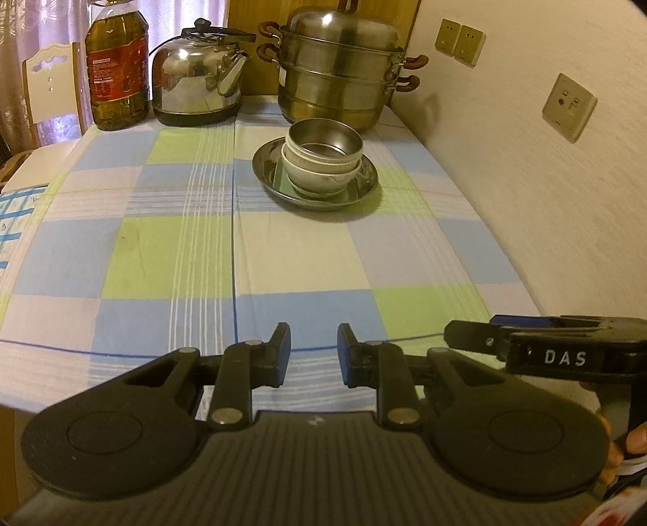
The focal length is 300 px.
What is the true 3D distance from the table at pixel (282, 259) to the spot at pixel (175, 283) (cm)? Number only.
Answer:
14.5
Is it the case that the steamer pot at pixel (339, 65) is closer to the camera than the table at pixel (282, 259)? Write 1 for yes and 0 for no.
Answer:
0
how far away is the steel bowl at pixel (325, 137) from the camera in this shot
Measure in cm. Number only.
Answer:
46.6
From the camera, how far is the spot at pixel (104, 348) (cm)? Number only.
Answer:
26.8
30 cm: is the steel plate at pixel (368, 180) farther than that from the camera? Write 1 for yes and 0 for no.
Answer:
1
is the spot at pixel (175, 283) behind the spot at pixel (381, 177) depth-wise
Write 1 for yes and 0 for no.
Answer:
0
Depth estimate for the spot at pixel (457, 247), please. Measure in cm. Number only.
Answer:
47.1
Depth reading at the spot at pixel (415, 269) (cm)? Number only.
Answer:
42.3
